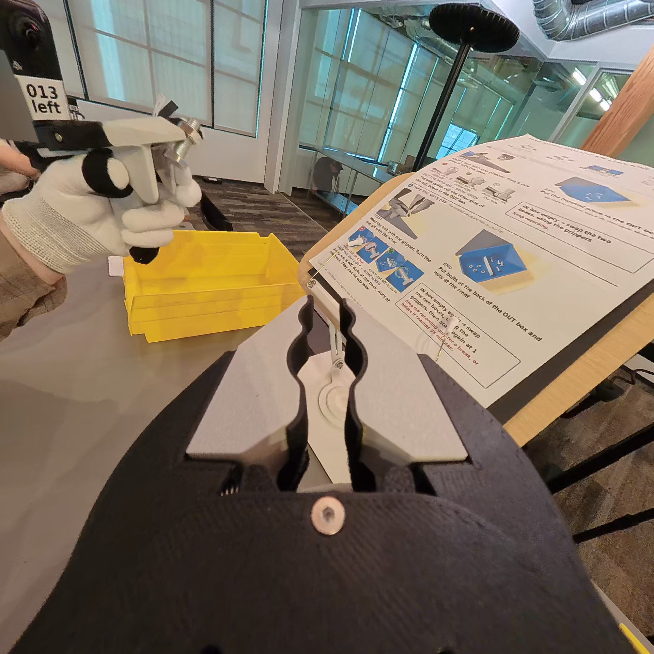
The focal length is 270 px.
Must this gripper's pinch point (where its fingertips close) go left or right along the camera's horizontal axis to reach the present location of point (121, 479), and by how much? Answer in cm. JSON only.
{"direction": "left", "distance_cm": 4.4}

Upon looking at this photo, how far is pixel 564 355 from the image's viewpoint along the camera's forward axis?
0.762ft

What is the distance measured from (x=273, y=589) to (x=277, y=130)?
5.704 meters

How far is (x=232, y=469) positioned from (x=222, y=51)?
5.695 metres

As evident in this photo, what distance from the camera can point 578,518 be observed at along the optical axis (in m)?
1.624

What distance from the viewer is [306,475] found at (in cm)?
34.5

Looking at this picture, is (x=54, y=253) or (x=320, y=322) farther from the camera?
(x=320, y=322)

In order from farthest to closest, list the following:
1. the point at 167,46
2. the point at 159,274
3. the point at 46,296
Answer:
1. the point at 167,46
2. the point at 159,274
3. the point at 46,296

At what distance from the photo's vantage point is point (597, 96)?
2.704 meters

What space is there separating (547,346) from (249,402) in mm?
269

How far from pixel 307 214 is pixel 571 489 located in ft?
15.022

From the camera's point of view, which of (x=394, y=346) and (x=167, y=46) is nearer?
(x=394, y=346)

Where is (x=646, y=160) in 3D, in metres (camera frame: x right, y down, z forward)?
(2.900, -1.514, 2.492)

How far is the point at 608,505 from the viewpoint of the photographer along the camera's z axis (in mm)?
1752

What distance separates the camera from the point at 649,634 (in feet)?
4.158

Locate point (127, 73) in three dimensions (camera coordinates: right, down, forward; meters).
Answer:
(-2.602, -3.298, 3.574)

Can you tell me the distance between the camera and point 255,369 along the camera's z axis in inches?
3.43

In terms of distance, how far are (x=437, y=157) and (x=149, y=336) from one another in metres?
5.378

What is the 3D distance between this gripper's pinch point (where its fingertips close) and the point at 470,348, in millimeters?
181

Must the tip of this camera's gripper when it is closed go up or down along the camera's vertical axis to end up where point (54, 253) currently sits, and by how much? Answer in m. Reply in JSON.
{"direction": "up", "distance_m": 0.058}

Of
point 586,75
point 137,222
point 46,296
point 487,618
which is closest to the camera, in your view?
point 487,618

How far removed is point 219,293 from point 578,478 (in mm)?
2077

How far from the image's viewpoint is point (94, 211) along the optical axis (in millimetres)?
258

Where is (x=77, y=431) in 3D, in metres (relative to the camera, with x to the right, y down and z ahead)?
(-0.289, 0.121, 0.318)

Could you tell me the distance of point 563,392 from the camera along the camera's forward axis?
0.736ft

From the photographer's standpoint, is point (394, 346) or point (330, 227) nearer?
point (394, 346)

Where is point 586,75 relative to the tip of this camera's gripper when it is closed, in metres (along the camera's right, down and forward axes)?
(2.558, -2.463, 2.551)
